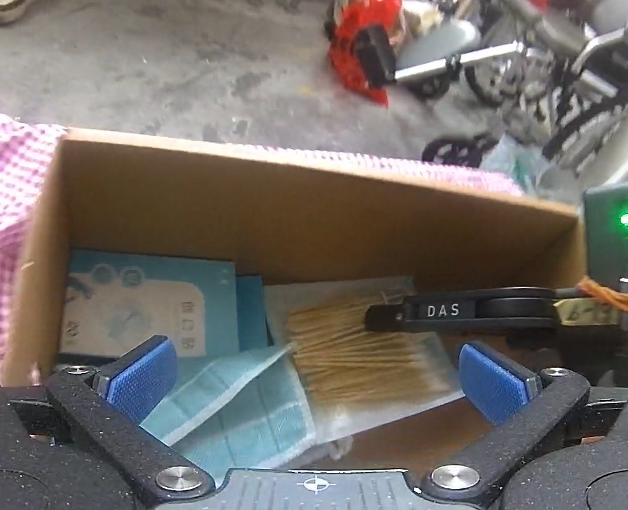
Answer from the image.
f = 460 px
camera-to-pixel x=449, y=436 distance	285 mm
camera-to-pixel x=361, y=189 distance	251 mm
camera-to-pixel x=150, y=71 distance	1074 mm
camera-to-pixel x=16, y=234 distance	240 mm
camera-to-pixel x=260, y=248 distance	280 mm
